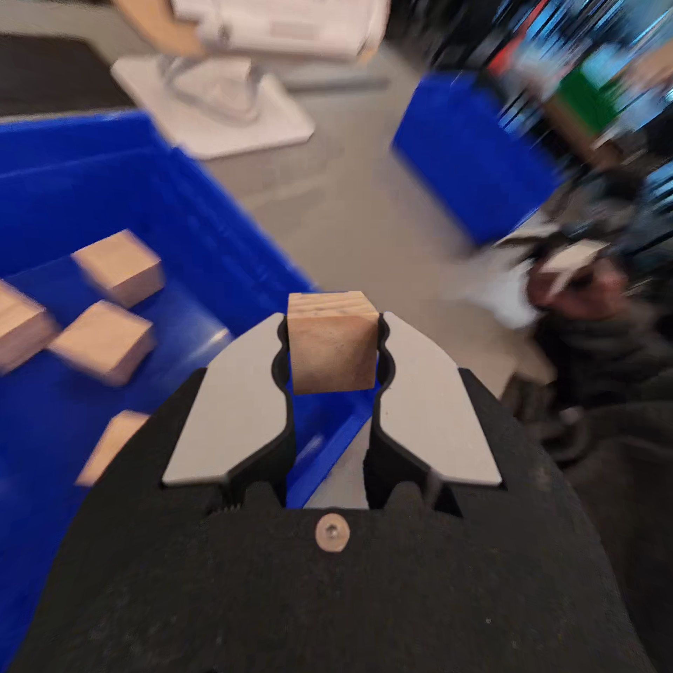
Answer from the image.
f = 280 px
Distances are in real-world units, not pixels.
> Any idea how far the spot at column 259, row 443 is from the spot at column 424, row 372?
5.4 cm
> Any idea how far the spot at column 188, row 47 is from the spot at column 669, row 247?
503.2 cm
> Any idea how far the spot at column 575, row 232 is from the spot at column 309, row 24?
41.4 cm
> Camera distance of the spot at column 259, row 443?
6.8 cm
